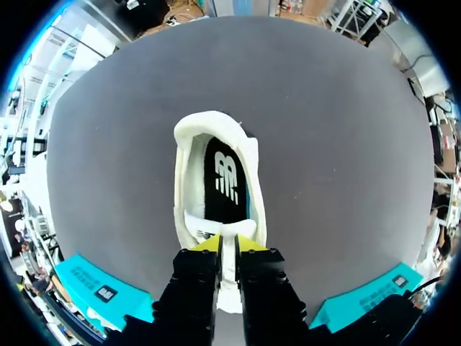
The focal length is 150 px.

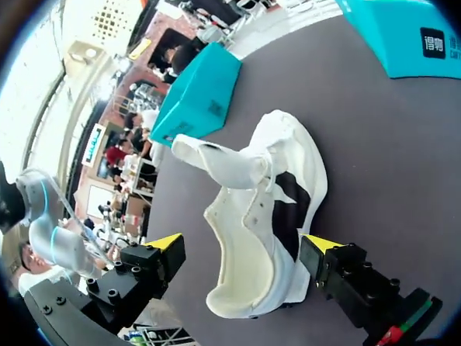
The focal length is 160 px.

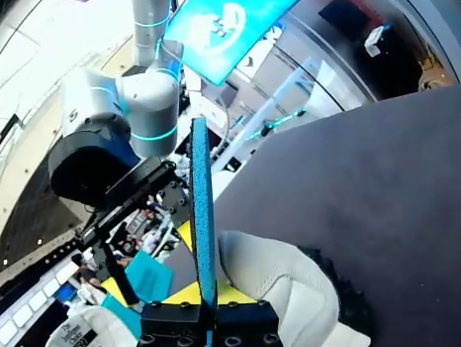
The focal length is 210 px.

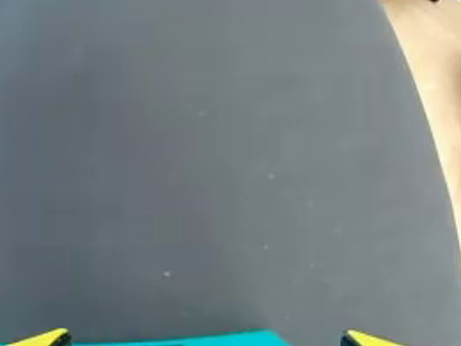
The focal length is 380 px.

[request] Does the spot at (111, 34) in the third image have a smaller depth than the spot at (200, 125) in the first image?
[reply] No.
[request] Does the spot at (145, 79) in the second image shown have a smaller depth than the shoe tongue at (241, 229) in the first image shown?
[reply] No.
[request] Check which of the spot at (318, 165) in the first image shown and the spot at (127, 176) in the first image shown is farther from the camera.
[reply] The spot at (127, 176) in the first image shown.
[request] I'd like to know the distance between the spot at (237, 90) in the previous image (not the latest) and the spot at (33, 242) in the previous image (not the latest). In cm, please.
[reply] About 768.8 centimetres.
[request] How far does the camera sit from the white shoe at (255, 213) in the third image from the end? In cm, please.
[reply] About 14.1 centimetres.
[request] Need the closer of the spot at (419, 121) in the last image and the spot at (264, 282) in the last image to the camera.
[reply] The spot at (264, 282) in the last image.
